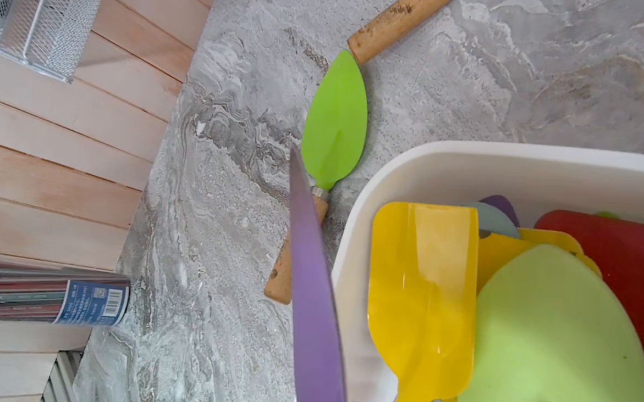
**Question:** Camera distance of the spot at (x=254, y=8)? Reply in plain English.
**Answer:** The spot at (x=254, y=8) has a depth from the camera of 47.6 centimeters.

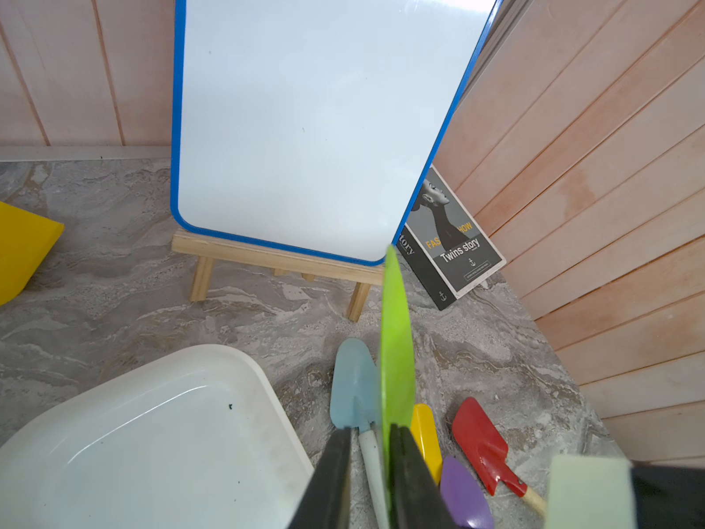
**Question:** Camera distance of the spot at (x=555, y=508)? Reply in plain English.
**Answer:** The spot at (x=555, y=508) has a depth from the camera of 7.9 centimeters.

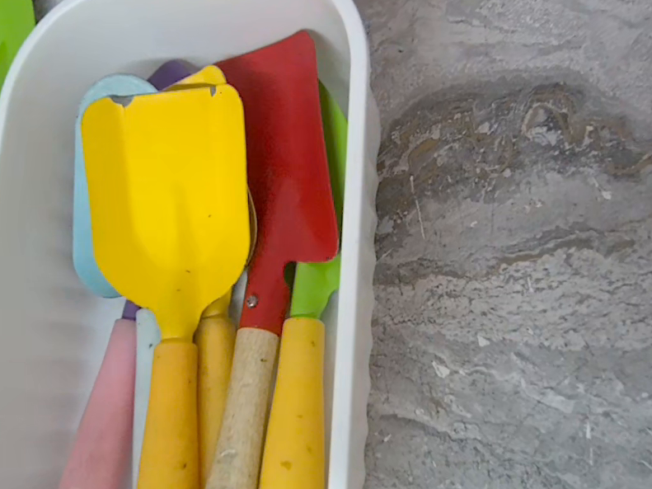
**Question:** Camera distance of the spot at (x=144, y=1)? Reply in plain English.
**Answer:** The spot at (x=144, y=1) has a depth from the camera of 23.4 centimeters.

